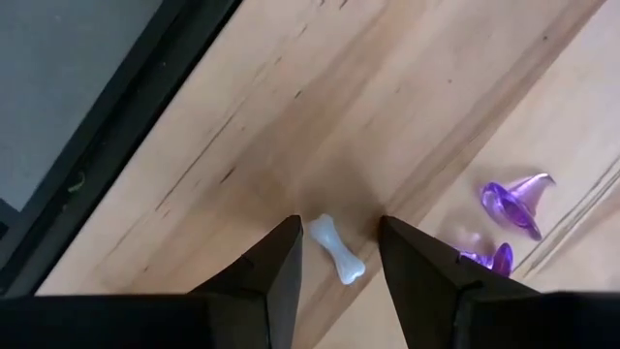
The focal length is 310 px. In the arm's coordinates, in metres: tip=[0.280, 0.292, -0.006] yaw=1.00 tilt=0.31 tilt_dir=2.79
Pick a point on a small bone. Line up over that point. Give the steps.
Small bone: pixel (337, 249)
Spot straight below the gripper: (346, 227)
Error right in the image: about -0.003 m
Error up in the image: about -0.008 m
Image right, in the arm's axes = (cos(yaw), sin(yaw)) = (cos(1.00), sin(1.00)) = (0.540, 0.841)
Image up, in the arm's axes = (-sin(yaw), cos(yaw)) = (-0.841, 0.540)
Move = error right * image right + error up * image up = -0.003 * (0.540, 0.841) + (-0.008) * (-0.841, 0.540) = (0.005, -0.007) m
Target = tip + move = (0.280, 0.292) + (0.005, -0.007) = (0.285, 0.285) m
Distance to move = sqrt(0.005^2 + (-0.007)^2) = 0.009 m
Lined up before the move (within 0.02 m)? 0.009 < 0.02, so yes
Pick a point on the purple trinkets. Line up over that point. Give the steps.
Purple trinkets: pixel (512, 206)
Spot straight below the gripper: (346, 227)
Error right in the image: about 0.055 m
Error up in the image: about 0.008 m
Image right, in the arm's axes = (cos(yaw), sin(yaw)) = (cos(1.00), sin(1.00)) = (0.540, 0.841)
Image up, in the arm's axes = (-sin(yaw), cos(yaw)) = (-0.841, 0.540)
Move = error right * image right + error up * image up = 0.055 * (0.540, 0.841) + 0.008 * (-0.841, 0.540) = (0.023, 0.051) m
Target = tip + move = (0.280, 0.292) + (0.023, 0.051) = (0.303, 0.343) m
Distance to move = sqrt(0.023^2 + 0.051^2) = 0.056 m
Lined up before the move (within 0.02 m)? 0.056 >= 0.02, so no
